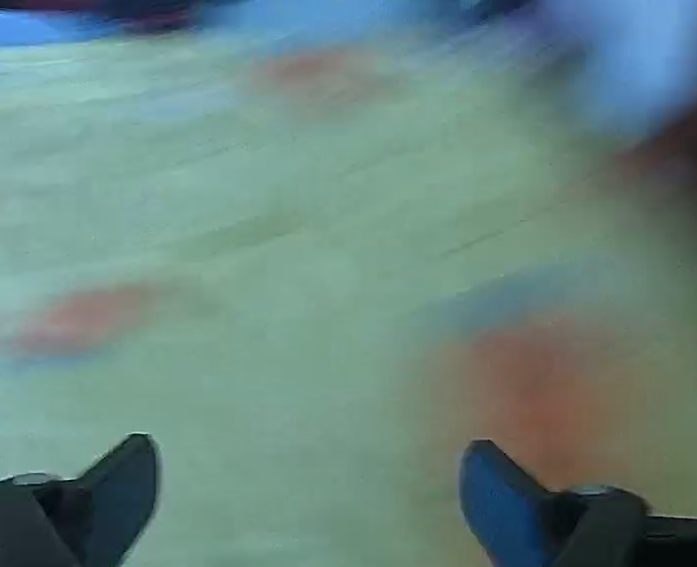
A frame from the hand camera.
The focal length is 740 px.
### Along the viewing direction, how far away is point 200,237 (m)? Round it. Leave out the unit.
0.49

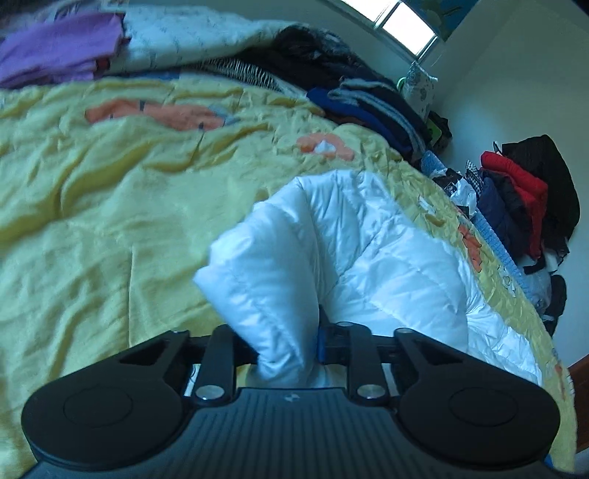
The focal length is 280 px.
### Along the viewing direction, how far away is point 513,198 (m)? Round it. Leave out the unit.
1.13

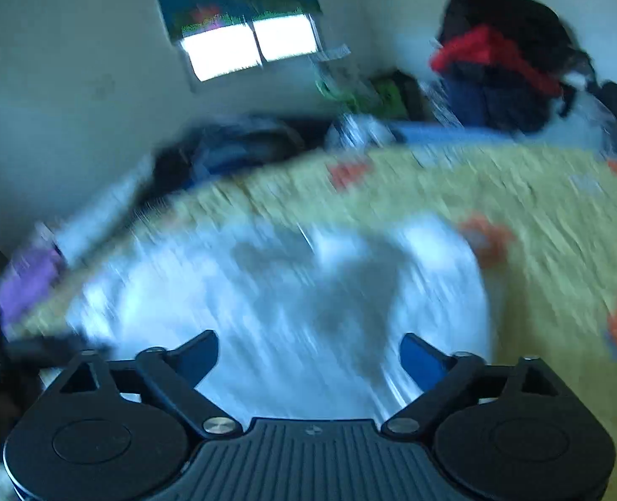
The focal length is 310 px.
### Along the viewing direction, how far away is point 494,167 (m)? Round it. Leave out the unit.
0.47

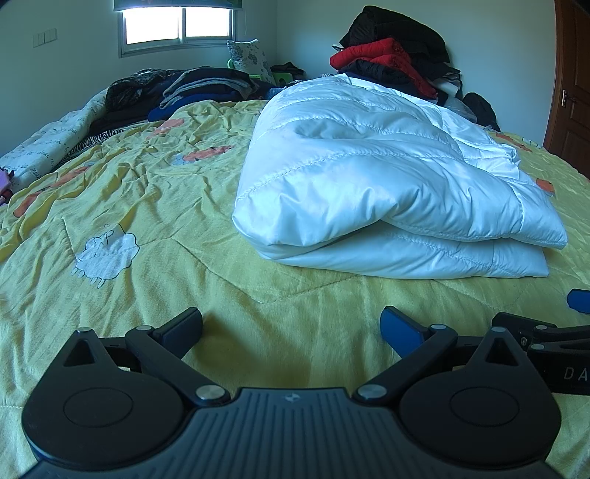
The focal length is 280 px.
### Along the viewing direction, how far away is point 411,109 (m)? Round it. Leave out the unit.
0.24

